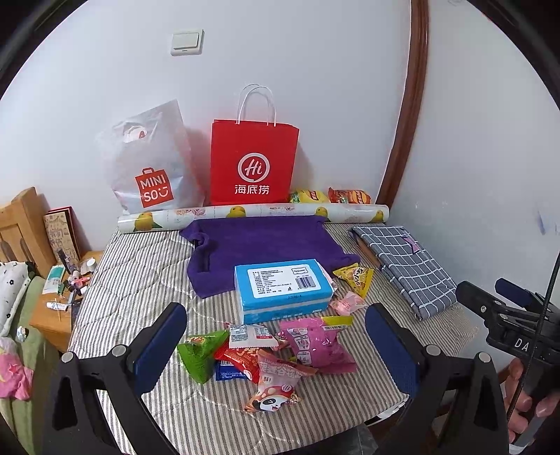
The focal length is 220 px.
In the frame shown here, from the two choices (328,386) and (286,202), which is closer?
(328,386)

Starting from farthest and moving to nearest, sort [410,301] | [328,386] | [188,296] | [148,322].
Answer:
[410,301] > [188,296] > [148,322] > [328,386]

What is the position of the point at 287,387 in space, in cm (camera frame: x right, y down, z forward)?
(1.3, 16.8, 20.8)

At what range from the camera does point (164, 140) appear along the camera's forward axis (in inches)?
15.77

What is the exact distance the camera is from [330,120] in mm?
613

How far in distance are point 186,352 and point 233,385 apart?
0.279 ft

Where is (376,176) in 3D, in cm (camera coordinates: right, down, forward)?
(41.7, -27.4, 79.6)

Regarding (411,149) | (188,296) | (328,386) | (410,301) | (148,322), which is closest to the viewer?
(328,386)

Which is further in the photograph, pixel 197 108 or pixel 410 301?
pixel 197 108

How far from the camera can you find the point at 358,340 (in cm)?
33.0

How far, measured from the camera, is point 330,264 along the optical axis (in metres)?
0.444

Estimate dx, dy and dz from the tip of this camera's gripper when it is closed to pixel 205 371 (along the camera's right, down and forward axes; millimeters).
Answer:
(-92, 133, 104)

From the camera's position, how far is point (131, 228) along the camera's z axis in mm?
465

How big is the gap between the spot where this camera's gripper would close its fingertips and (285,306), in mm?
217

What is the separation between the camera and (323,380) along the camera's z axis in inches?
10.51

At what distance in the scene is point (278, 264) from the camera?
385 millimetres

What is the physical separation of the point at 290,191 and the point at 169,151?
40.3 centimetres

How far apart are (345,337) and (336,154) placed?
1.985 ft

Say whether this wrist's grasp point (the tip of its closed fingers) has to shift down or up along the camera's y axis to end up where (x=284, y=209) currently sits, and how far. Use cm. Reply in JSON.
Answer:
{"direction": "up", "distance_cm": 12.6}

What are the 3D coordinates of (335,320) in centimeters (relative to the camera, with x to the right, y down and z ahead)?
(8.6, 11.0, 28.6)

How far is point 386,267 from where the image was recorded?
48.0 centimetres

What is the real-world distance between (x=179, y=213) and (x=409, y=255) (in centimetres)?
63.7

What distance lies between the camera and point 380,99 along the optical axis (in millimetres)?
585

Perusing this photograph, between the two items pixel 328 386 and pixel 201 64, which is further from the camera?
pixel 201 64

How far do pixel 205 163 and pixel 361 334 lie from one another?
607mm

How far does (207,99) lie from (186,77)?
9.7 cm

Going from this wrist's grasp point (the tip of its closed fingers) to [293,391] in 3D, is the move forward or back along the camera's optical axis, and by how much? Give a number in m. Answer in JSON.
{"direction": "forward", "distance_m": 0.085}
